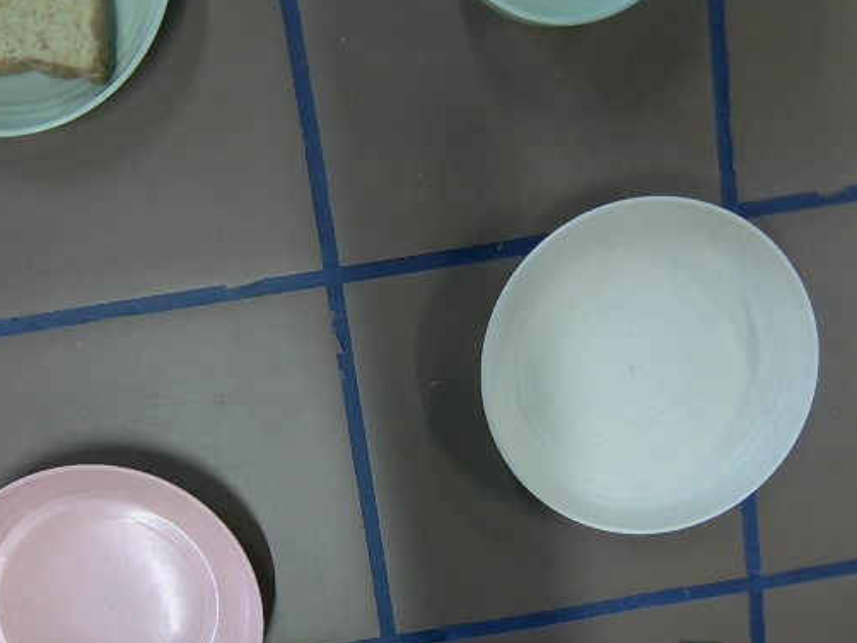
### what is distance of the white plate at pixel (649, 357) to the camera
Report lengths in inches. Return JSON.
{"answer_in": 19.2}

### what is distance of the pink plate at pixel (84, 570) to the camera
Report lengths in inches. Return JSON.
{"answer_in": 19.7}

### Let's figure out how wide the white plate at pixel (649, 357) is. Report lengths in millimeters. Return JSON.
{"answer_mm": 200}

